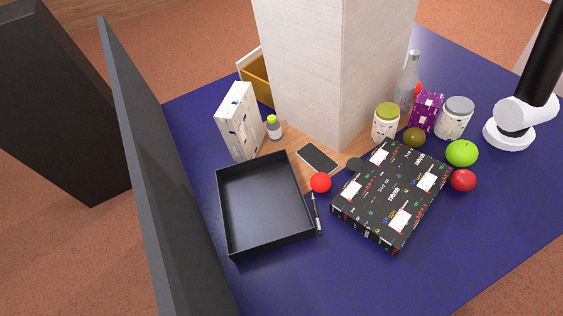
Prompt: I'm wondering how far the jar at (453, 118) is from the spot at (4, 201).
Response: 2617 mm

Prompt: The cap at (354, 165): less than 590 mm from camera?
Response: no

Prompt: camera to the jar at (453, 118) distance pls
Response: 826 mm

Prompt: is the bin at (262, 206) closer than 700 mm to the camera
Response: no

